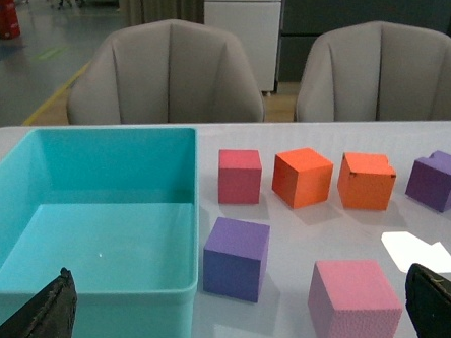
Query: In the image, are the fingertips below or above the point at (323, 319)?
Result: In the image, the fingertips are above the point at (323, 319).
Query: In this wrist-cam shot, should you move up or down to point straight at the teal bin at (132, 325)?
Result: Looks like down.
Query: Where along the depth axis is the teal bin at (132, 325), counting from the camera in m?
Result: 0.32 meters.
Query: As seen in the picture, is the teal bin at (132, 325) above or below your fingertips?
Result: In the picture, the teal bin at (132, 325) is below the fingertips.
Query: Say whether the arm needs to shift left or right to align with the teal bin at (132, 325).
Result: Going by the photo, left.
